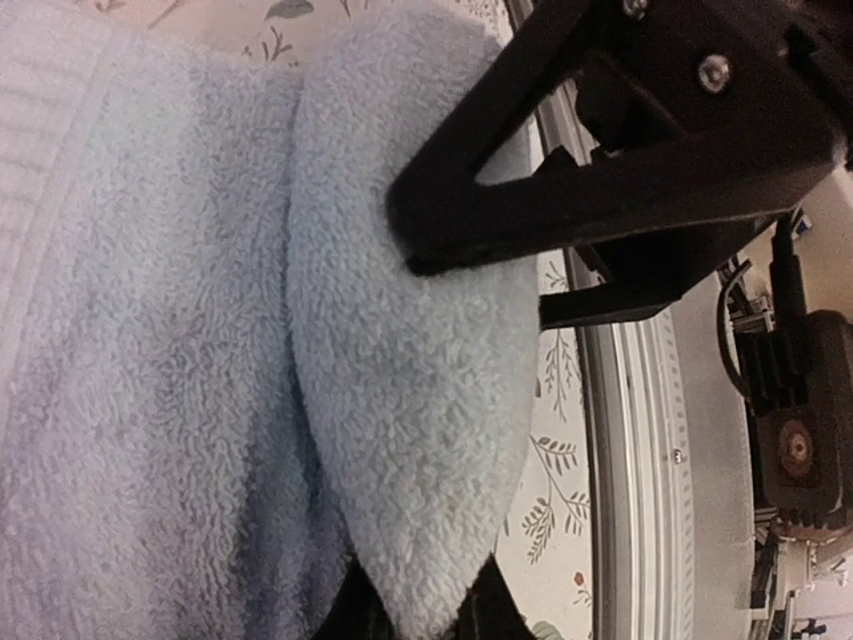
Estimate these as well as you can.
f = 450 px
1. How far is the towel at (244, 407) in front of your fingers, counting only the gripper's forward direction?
1.0 cm
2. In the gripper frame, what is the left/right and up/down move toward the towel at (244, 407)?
3.8 cm to the left and 3.1 cm up
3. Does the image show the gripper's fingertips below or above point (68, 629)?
Above
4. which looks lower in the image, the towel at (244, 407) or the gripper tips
The gripper tips
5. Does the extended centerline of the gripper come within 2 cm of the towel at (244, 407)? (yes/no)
No
